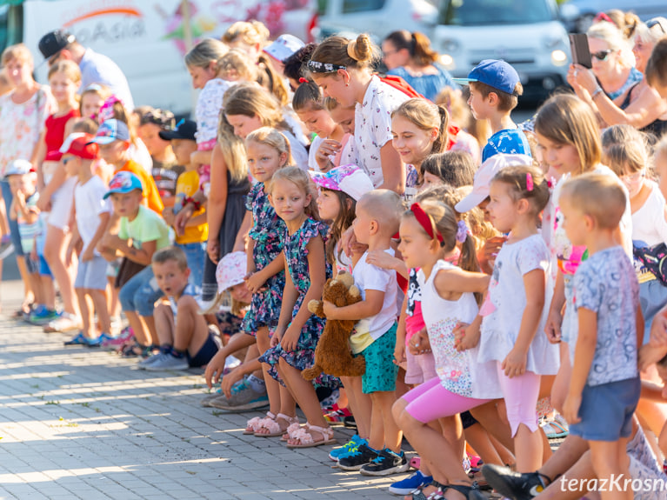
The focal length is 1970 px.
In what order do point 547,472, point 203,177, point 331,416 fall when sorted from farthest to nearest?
point 203,177 > point 331,416 > point 547,472

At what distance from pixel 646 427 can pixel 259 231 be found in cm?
397

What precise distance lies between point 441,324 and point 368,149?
106 inches

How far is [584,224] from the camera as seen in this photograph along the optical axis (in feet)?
25.2

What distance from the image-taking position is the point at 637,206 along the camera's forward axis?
9328 millimetres

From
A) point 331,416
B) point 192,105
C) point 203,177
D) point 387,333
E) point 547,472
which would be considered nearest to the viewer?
point 547,472

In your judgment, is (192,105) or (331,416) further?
(192,105)

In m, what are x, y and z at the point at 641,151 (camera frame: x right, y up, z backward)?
(1.44, 0.46, -9.19)

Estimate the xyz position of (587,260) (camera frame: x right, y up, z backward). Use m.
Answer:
(0.99, -0.04, -7.65)

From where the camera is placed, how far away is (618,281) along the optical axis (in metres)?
7.53

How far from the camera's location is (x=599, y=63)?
13984 mm

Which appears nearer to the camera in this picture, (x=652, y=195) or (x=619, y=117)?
(x=652, y=195)

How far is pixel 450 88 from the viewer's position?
18094mm

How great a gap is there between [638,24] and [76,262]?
7183 millimetres

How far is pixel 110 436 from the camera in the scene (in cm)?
1218

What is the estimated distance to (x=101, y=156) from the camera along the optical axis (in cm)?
1736

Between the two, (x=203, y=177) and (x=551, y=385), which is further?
(x=203, y=177)

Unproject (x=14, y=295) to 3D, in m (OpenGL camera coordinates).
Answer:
(-3.89, -0.55, -23.95)

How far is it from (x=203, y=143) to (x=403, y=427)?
667 centimetres

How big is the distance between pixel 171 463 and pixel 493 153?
2540mm

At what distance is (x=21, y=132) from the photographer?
20672 millimetres

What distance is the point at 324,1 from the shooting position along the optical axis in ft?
111

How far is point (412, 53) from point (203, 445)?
7.84 metres
